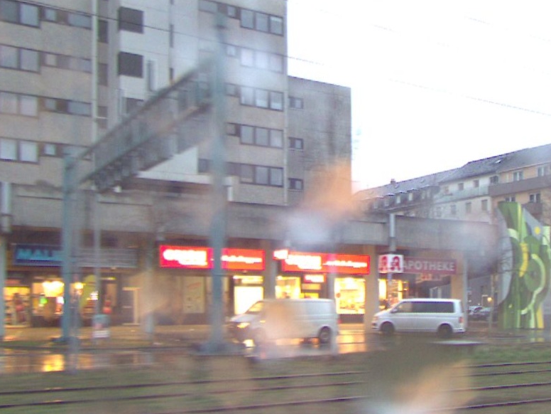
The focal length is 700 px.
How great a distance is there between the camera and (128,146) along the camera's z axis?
21.4m

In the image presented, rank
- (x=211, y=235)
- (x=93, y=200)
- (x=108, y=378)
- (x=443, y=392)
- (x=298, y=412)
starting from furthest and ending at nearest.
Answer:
(x=93, y=200) → (x=211, y=235) → (x=108, y=378) → (x=443, y=392) → (x=298, y=412)

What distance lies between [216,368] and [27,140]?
117 feet

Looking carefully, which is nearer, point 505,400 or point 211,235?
point 505,400

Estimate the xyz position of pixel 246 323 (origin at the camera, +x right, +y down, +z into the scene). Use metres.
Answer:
(-1.27, 4.84, 30.07)

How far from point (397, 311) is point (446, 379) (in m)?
25.1

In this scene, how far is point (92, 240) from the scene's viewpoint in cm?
3497

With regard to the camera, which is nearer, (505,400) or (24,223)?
(505,400)

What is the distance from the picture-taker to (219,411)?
8.24 meters

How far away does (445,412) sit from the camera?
813cm

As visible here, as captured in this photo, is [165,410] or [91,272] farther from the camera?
[91,272]

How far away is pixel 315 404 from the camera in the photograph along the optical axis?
8.85 meters

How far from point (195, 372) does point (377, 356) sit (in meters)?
5.49

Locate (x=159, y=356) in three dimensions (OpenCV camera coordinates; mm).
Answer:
(-2672, 3298, 15871)

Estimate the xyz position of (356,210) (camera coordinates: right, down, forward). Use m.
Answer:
(4.73, 0.20, 40.72)

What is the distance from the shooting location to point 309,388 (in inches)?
406

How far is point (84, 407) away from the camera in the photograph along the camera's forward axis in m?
8.47

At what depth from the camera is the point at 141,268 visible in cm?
3612

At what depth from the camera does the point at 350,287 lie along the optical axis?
56.2 metres

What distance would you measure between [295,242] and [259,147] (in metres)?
9.29

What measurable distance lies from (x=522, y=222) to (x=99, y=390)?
4268 centimetres

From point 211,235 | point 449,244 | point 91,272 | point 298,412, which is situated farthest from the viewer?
point 449,244

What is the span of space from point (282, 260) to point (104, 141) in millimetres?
17401
